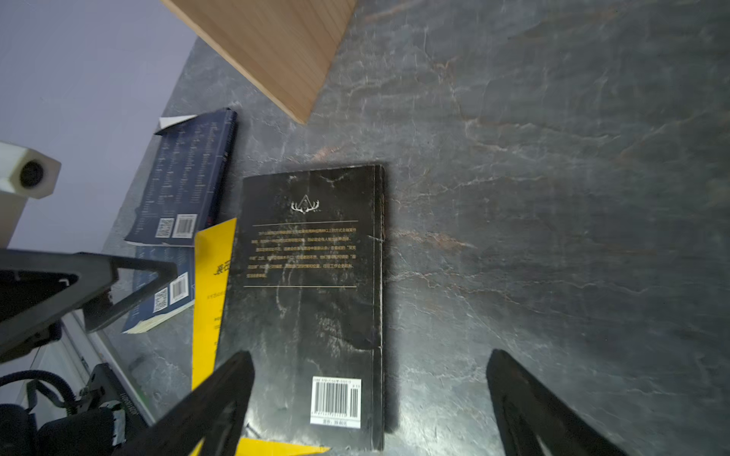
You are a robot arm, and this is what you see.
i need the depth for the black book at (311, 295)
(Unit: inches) about 8.6 in
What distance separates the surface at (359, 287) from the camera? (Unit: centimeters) about 21.3 cm
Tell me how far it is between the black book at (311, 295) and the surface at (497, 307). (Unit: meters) about 0.146 m
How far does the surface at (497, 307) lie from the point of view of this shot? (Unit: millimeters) about 186 mm
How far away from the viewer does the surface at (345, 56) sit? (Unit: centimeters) about 31.4 cm
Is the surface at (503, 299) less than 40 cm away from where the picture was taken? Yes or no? yes
